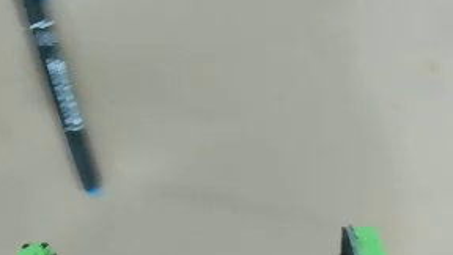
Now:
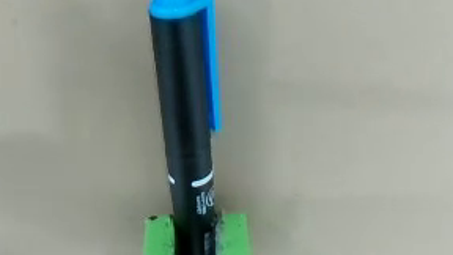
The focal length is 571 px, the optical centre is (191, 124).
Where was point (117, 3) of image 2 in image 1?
out of view
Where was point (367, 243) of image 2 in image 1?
[196, 32]
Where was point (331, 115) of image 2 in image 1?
out of view
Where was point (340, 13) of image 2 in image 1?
out of view
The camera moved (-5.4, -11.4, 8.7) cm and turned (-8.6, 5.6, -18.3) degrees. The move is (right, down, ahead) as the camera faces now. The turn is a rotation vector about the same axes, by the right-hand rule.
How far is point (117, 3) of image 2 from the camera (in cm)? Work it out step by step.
Match in image 1: out of view, so can't triangulate
Estimated depth: about 12.5 cm
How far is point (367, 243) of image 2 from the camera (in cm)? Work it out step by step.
Match in image 1: (196, 32)
Lens distortion: too large to triangulate
Estimated depth: about 15.8 cm
